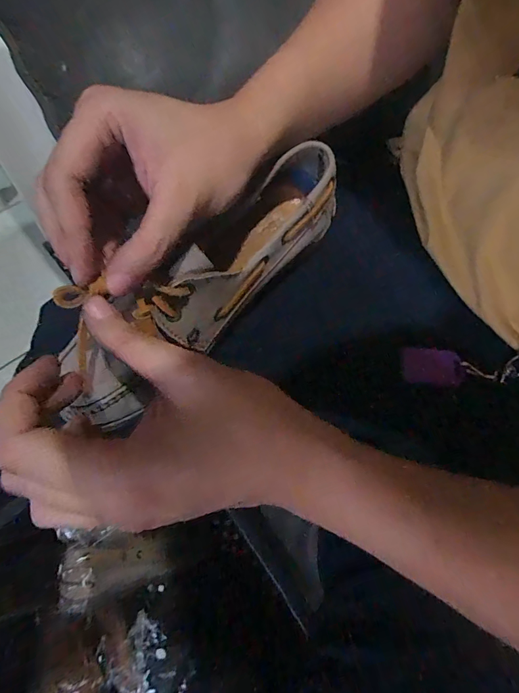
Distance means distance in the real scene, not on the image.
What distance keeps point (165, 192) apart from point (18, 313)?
80.8cm

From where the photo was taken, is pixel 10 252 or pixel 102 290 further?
pixel 10 252

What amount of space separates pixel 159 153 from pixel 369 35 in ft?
0.58

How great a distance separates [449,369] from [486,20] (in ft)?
0.69

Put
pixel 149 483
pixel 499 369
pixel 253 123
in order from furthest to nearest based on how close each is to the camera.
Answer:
pixel 499 369 → pixel 253 123 → pixel 149 483

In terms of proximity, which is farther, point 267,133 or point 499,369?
point 499,369

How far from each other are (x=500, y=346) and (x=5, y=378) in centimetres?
87.7

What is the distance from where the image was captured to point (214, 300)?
250mm

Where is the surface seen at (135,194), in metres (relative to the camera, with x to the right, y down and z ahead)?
(-0.079, -0.096, 0.240)

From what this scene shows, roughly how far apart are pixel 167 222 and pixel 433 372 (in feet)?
0.70

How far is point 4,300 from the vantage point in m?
0.85

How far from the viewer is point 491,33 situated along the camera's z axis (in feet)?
0.68

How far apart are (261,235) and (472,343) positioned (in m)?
0.18

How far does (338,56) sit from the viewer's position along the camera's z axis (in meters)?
0.25

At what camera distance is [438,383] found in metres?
0.28

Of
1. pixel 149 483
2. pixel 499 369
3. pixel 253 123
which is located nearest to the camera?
pixel 149 483

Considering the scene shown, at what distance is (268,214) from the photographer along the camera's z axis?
309 millimetres

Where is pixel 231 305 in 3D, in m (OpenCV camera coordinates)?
(-0.019, -0.028, 0.260)

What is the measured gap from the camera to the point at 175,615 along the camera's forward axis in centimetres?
44.4

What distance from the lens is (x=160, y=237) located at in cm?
19.5

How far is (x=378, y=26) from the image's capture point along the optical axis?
0.26m

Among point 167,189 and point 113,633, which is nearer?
point 167,189

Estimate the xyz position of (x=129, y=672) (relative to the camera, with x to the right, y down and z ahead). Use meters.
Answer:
(-0.149, 0.373, 0.433)
